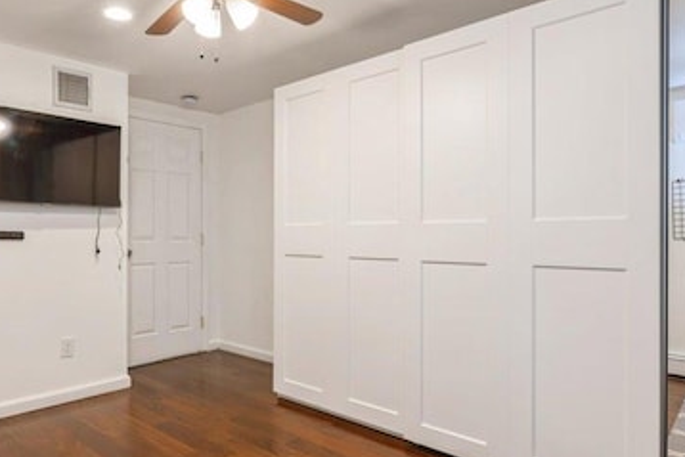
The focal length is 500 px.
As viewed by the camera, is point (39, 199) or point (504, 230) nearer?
point (504, 230)

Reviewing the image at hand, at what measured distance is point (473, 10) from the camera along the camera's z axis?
2998mm

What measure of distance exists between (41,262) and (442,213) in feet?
8.76

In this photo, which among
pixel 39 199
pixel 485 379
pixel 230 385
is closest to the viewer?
pixel 485 379

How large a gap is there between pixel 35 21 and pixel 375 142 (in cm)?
217

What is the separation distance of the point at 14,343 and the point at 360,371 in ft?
7.57

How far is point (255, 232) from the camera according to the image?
4.83 metres

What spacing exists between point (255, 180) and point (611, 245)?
327 cm

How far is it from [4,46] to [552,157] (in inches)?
132

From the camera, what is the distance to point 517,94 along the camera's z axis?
2.54 m

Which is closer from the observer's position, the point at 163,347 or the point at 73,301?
the point at 73,301

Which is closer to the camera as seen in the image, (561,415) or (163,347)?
(561,415)

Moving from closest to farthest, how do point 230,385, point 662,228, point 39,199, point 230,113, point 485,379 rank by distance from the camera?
1. point 662,228
2. point 485,379
3. point 39,199
4. point 230,385
5. point 230,113

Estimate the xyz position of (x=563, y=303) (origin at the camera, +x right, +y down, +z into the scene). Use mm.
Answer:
(965, 340, 2406)

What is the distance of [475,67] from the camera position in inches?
106

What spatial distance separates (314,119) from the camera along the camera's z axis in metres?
3.38

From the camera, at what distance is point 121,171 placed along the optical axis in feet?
12.0

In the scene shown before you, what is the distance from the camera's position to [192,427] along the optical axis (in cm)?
299

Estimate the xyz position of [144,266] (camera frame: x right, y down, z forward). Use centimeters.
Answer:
(-187, 36, 442)

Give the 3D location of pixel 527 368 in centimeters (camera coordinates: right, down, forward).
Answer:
(84, 66, 248)

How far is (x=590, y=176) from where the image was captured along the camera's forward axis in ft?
7.73

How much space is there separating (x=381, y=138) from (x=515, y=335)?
4.35 feet

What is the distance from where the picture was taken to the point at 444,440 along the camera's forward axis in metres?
2.75
